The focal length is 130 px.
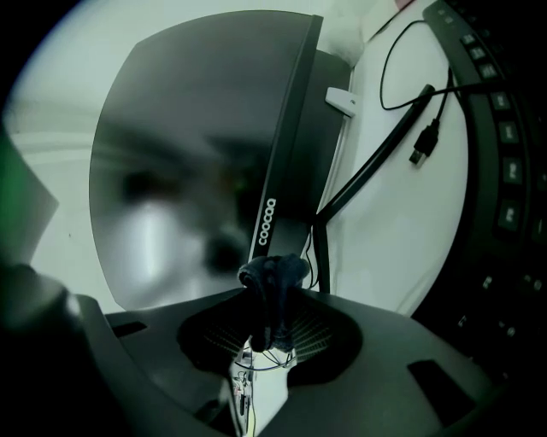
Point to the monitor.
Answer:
[196,171]

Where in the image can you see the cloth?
[273, 286]

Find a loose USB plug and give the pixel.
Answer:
(419, 144)

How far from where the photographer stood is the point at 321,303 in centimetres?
6.5
